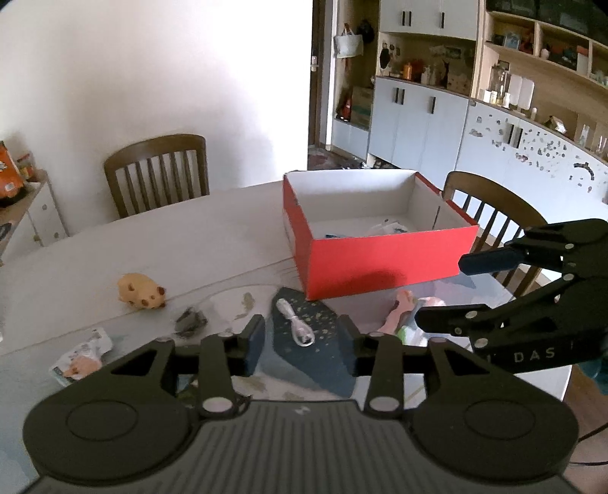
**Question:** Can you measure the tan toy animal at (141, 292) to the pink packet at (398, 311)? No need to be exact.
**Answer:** Roughly 14 in

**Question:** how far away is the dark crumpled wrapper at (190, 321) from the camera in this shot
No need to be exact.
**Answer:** Roughly 13 in

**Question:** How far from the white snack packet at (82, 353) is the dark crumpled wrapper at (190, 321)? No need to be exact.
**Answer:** Roughly 7 in

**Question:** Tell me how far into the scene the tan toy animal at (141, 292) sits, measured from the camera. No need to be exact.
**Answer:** Roughly 14 in

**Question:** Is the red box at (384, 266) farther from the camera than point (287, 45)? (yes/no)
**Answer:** No

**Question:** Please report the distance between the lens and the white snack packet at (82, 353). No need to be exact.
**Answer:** Roughly 11 in

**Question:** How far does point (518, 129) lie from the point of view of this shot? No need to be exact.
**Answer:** Roughly 52 in

